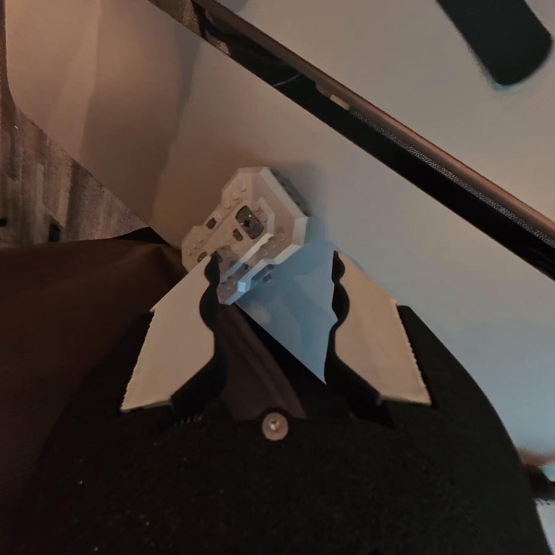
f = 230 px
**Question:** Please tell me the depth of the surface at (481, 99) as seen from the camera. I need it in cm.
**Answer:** Approximately 11.7cm.

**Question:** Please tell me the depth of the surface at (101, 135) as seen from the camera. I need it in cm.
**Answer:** Approximately 22.8cm.

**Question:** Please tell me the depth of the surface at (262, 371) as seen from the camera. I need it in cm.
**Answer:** Approximately 19.3cm.

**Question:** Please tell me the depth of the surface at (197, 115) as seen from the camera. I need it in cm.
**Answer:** Approximately 18.2cm.

